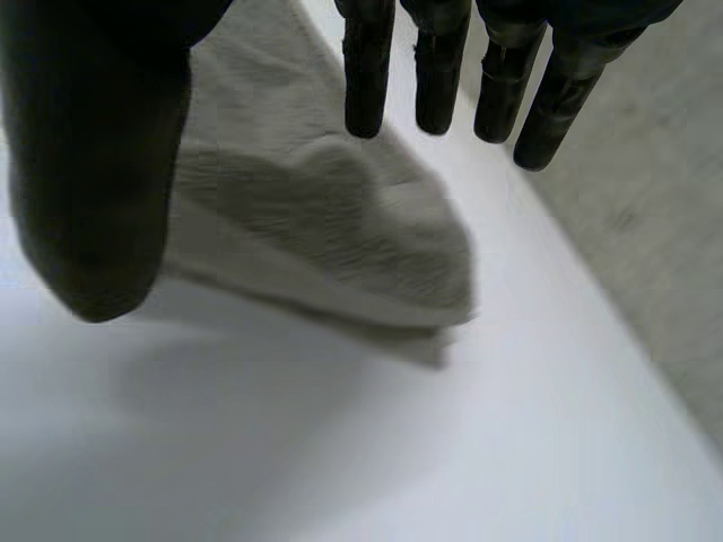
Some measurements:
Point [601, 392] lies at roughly 384 mm from the camera.
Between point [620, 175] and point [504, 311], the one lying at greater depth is point [620, 175].
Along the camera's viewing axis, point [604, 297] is 554 mm out.
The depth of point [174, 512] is 147 mm.
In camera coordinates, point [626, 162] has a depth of 556 mm.
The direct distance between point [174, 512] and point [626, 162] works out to 611 mm.
